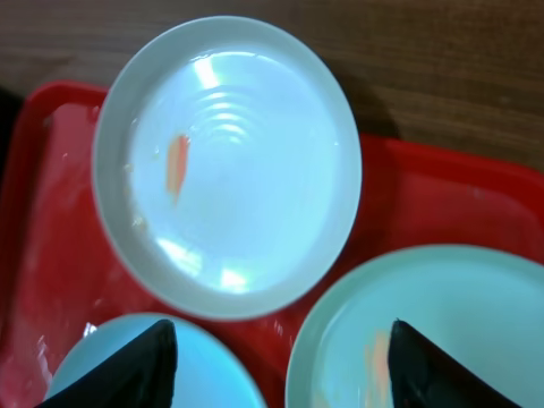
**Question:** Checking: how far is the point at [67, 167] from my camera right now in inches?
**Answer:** approximately 11.8 in

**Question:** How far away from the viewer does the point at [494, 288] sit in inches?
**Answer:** approximately 7.6 in

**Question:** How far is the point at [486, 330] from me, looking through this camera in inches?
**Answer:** approximately 7.8 in

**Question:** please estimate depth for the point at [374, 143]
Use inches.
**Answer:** approximately 8.4 in

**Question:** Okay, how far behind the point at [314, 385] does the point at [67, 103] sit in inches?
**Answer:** approximately 3.0 in

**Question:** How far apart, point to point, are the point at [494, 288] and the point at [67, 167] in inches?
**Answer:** approximately 12.3 in

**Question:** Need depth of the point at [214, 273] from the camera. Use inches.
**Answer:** approximately 9.8 in

